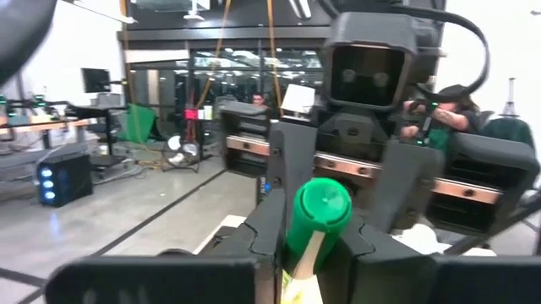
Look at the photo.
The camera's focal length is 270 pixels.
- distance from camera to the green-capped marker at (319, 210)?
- 0.2 feet.
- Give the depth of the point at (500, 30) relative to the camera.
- 11.6 feet.
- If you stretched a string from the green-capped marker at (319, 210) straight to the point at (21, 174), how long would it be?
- 15.3 feet.
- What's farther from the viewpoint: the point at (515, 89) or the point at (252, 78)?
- The point at (252, 78).
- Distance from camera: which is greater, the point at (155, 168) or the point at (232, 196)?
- The point at (155, 168).
